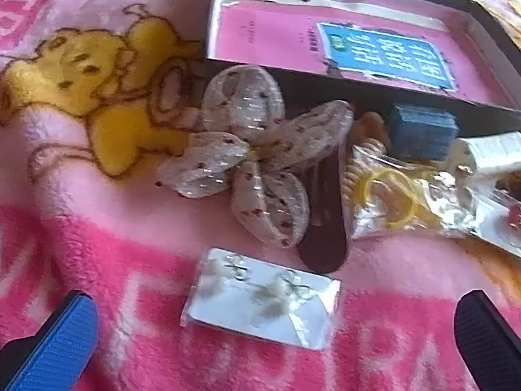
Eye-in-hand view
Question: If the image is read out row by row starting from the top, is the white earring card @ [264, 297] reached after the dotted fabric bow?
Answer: yes

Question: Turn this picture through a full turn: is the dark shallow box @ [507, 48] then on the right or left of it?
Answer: right

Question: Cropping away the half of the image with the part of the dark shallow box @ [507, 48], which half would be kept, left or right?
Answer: left

